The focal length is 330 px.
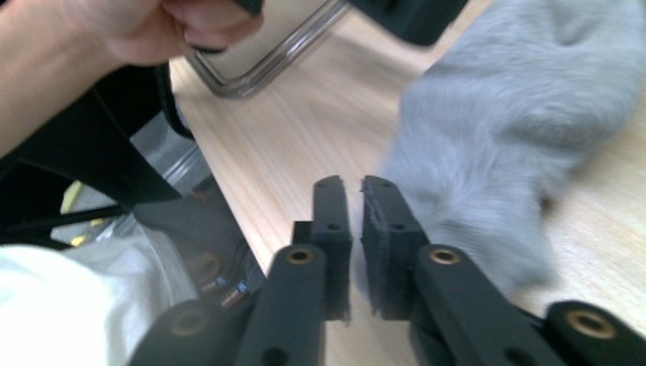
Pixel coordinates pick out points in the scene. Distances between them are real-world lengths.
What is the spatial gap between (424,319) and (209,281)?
0.778 ft

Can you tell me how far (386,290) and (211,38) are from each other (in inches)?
6.13

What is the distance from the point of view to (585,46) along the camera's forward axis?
0.326 feet

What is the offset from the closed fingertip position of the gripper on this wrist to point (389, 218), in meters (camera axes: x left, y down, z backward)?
(-0.007, 0.002, 0.034)

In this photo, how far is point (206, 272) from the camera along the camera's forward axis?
0.904 feet

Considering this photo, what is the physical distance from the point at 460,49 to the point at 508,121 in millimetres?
57

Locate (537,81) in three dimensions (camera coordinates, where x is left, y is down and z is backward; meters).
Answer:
(-0.064, -0.030, -0.097)

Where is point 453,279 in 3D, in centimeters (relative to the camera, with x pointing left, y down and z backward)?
(-2.4, 1.8, -6.0)

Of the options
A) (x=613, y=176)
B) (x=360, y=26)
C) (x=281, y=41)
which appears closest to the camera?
(x=613, y=176)

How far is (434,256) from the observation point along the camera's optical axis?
68 mm

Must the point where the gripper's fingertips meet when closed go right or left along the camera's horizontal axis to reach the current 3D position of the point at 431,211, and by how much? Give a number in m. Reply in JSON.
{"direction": "right", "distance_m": 0.026}

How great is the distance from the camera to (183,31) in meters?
0.176

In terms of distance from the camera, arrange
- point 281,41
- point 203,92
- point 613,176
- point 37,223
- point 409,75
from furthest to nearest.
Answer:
point 37,223, point 203,92, point 281,41, point 409,75, point 613,176

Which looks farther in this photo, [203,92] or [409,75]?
[203,92]

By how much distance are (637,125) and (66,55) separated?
10.40 inches

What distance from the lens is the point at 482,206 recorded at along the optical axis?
0.094 metres

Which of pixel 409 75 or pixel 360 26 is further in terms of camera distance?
pixel 360 26

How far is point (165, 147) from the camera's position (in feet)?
4.711

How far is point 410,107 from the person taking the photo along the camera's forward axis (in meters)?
0.140

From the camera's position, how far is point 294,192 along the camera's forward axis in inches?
6.44

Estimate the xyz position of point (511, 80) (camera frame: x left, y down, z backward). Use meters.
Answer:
(-0.059, -0.032, -0.103)

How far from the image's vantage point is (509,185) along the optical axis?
0.093m

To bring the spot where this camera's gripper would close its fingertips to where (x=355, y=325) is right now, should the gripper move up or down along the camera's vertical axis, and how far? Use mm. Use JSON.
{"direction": "down", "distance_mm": 46}

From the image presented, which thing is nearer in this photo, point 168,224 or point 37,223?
point 168,224

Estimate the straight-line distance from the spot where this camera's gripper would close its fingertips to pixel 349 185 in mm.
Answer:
37

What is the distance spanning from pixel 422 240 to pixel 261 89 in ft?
0.571

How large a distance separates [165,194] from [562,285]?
474 millimetres
